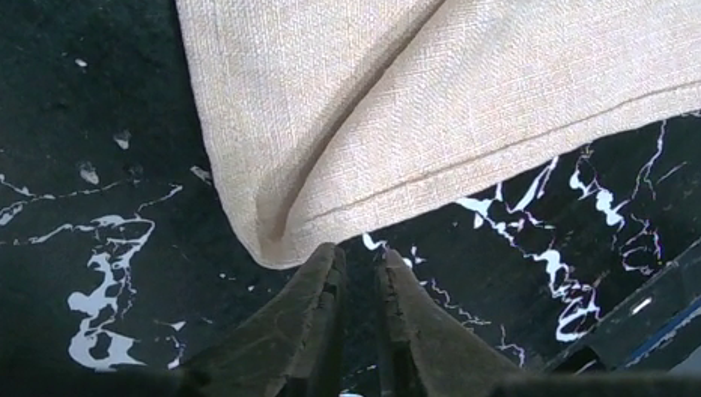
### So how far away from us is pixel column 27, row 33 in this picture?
approx. 13.6 centimetres

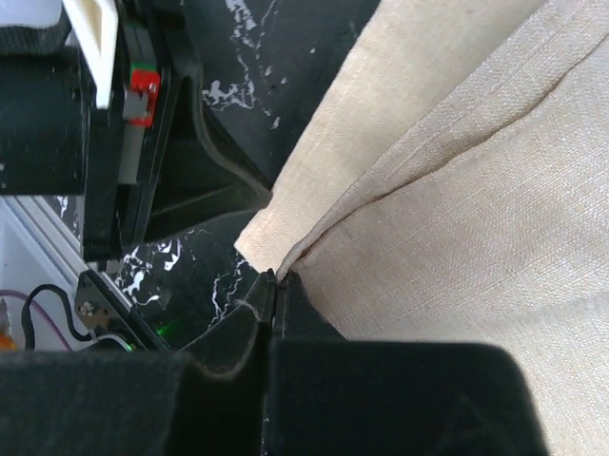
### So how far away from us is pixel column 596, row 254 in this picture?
approx. 15.2 centimetres

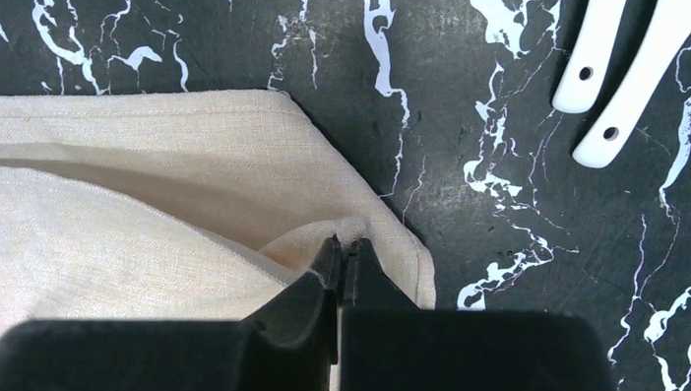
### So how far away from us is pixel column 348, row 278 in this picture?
approx. 10.4 centimetres

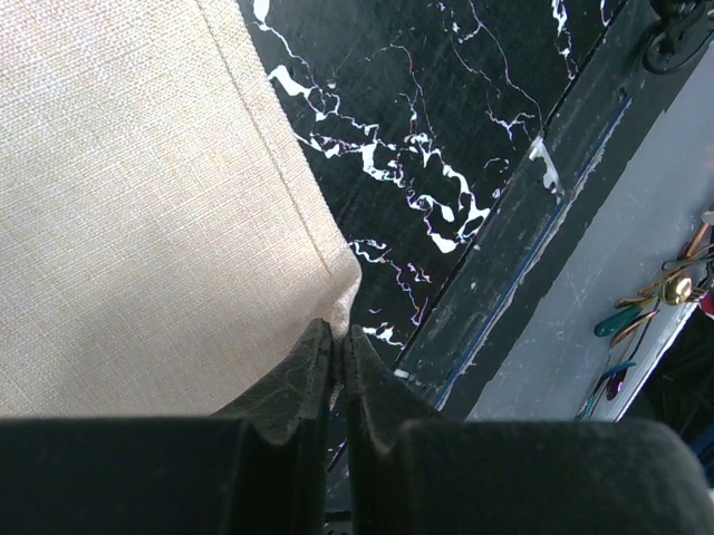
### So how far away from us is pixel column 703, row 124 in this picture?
approx. 45.5 centimetres

